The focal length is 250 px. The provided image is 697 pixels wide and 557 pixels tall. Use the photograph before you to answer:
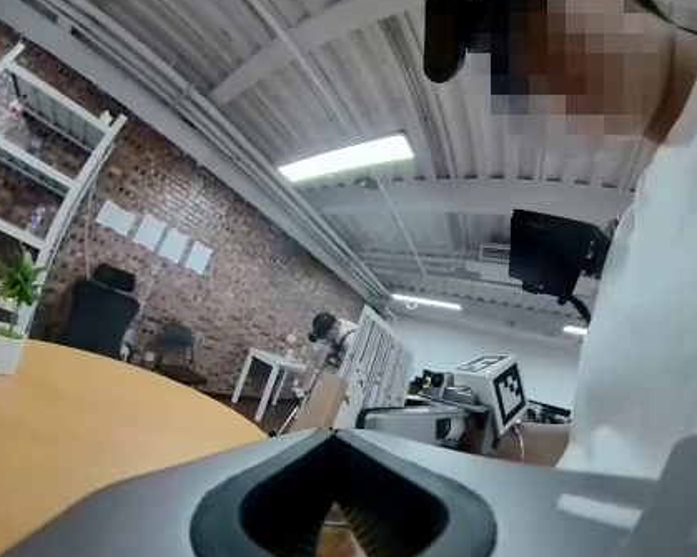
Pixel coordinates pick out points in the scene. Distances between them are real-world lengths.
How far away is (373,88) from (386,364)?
2180 mm

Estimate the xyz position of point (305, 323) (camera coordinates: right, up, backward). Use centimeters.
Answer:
(-68.0, -70.7, -386.7)

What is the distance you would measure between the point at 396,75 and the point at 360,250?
292.7cm

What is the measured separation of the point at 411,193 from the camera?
250.3cm

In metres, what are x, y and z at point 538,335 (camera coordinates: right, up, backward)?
(3.307, -0.910, -3.771)

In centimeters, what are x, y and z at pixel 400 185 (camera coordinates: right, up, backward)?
(54.6, 98.4, -258.6)

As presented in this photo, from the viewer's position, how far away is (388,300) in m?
5.088

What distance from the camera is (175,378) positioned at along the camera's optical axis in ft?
5.869

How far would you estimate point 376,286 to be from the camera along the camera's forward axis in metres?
4.651

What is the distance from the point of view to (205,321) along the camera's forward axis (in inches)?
98.68

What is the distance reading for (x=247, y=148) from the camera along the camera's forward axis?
2.182 metres

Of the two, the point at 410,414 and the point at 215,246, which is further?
the point at 215,246

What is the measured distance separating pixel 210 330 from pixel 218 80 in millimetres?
2602

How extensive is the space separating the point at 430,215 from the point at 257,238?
2.126m

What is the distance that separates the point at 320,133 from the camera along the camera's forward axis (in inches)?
91.95

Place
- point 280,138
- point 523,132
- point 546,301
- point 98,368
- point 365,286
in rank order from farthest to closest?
point 365,286 → point 546,301 → point 280,138 → point 523,132 → point 98,368

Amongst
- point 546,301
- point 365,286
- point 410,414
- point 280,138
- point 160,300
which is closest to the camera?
point 410,414

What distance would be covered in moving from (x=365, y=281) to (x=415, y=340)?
5.151 feet

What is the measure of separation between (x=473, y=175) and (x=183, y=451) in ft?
9.050

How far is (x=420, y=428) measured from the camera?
7.59 inches

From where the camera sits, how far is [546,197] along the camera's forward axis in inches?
71.67

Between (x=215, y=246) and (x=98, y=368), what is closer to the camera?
(x=98, y=368)

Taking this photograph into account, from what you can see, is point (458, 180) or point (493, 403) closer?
point (493, 403)
